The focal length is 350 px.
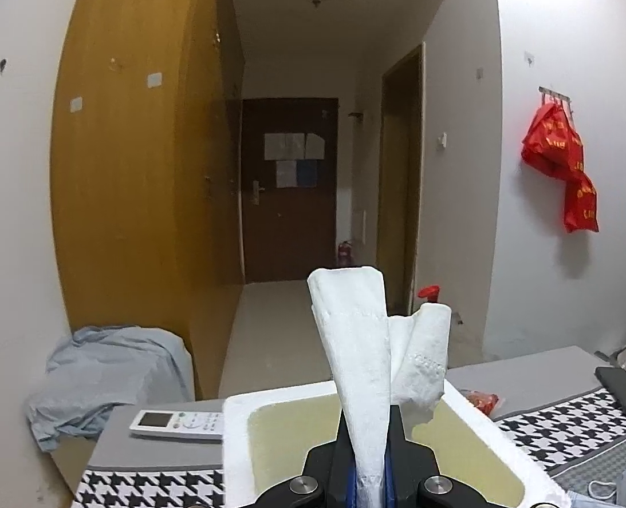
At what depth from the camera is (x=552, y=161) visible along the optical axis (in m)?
1.19

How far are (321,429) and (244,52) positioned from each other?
3988 mm

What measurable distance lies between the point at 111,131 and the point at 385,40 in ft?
7.92

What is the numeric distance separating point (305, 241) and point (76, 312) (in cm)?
286.1

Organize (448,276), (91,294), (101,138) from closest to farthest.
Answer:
(101,138)
(91,294)
(448,276)

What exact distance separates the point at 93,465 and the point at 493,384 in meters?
0.63

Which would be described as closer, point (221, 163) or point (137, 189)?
point (137, 189)

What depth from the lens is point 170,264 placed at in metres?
1.31

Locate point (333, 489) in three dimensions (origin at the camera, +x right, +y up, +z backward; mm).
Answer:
(3, -55, -70)

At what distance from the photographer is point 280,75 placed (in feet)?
11.74

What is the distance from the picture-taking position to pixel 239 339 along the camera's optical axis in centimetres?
249.7

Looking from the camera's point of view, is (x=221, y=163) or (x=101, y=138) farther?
(x=221, y=163)

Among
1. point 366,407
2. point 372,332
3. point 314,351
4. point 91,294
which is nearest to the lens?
point 366,407

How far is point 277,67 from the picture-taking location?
3.55m

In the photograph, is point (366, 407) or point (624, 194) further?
point (624, 194)

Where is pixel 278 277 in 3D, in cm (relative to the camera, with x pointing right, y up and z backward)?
(-39.0, -26.2, -399.7)

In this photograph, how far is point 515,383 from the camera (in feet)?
1.61

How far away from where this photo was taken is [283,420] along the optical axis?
0.24 metres

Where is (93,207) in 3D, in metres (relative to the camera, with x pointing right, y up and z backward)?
(-0.890, 0.229, -1.223)

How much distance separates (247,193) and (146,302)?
2602 mm

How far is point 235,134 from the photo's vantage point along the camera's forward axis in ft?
10.85

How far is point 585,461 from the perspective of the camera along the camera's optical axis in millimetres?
288

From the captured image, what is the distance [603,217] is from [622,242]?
26.2cm
